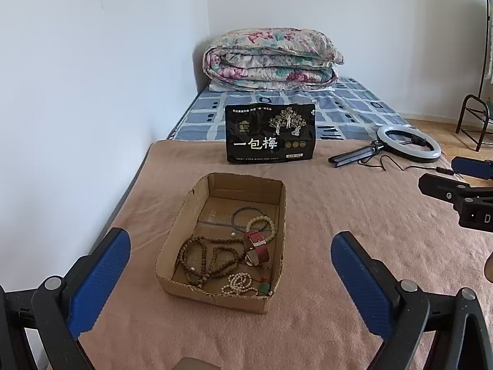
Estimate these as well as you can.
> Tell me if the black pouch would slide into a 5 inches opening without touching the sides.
no
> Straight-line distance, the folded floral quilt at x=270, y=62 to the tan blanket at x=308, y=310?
~46 inches
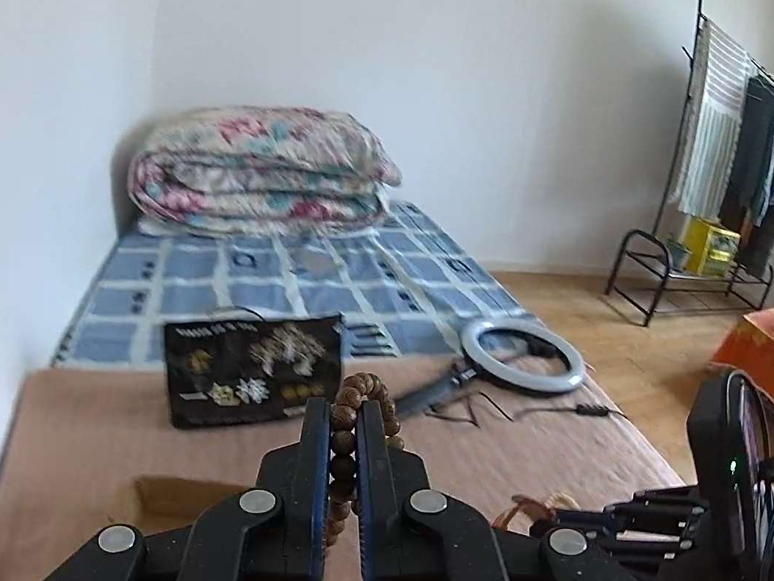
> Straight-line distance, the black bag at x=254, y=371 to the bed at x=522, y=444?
~16 inches
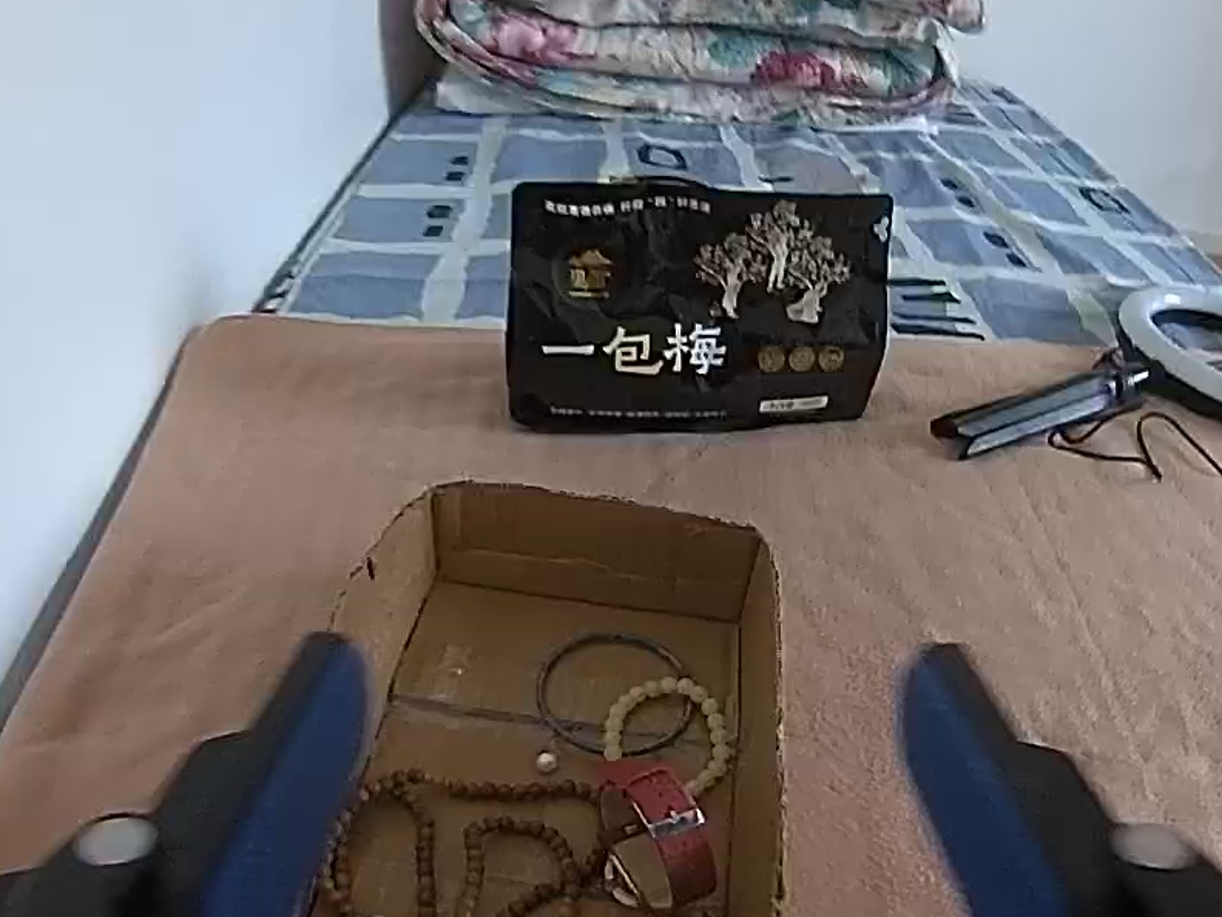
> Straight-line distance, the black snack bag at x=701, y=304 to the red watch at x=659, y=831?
~13 inches
